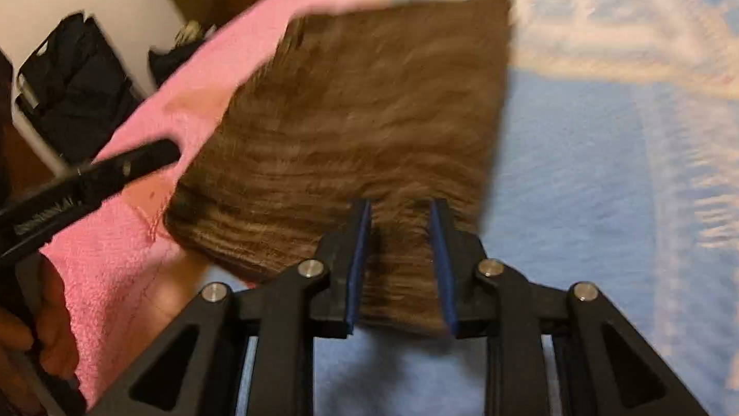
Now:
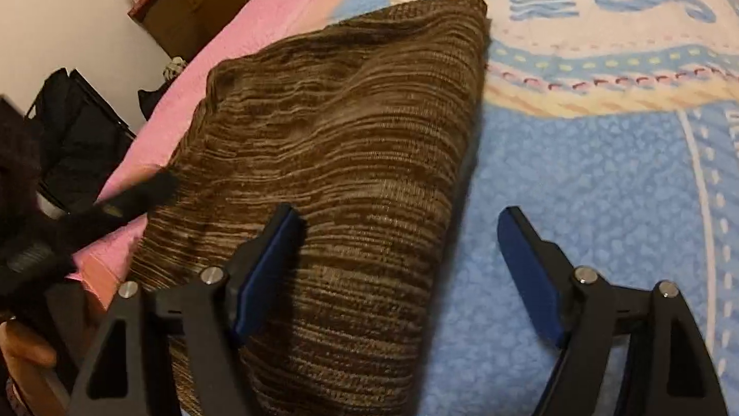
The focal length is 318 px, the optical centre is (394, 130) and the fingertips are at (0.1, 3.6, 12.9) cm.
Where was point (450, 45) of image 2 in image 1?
[485, 32]
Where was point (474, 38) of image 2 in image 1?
[506, 25]
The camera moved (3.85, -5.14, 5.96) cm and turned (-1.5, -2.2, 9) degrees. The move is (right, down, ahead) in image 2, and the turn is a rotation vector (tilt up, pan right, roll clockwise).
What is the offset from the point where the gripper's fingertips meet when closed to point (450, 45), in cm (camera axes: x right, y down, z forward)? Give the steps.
Match in image 1: (485, 32)
Lens distortion: too large to triangulate
Estimated depth ≈ 14.7 cm
Right of the camera ≈ 2.7 cm
Down from the camera ≈ -4.1 cm
From the fingertips = (right, down, depth) − fingertips = (2.7, -4.1, 14.7) − (0.1, 3.6, 12.9) = (2.6, -7.7, 1.8) cm
Between the fingers? no
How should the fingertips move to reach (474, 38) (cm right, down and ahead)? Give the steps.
Match in image 1: (506, 25)
Lens distortion: too large to triangulate
Estimated depth ≈ 15.6 cm
Right of the camera ≈ 4.1 cm
Down from the camera ≈ -4.7 cm
From the fingertips = (right, down, depth) − fingertips = (4.1, -4.7, 15.6) − (0.1, 3.6, 12.9) = (4.0, -8.3, 2.7) cm
Between the fingers? no
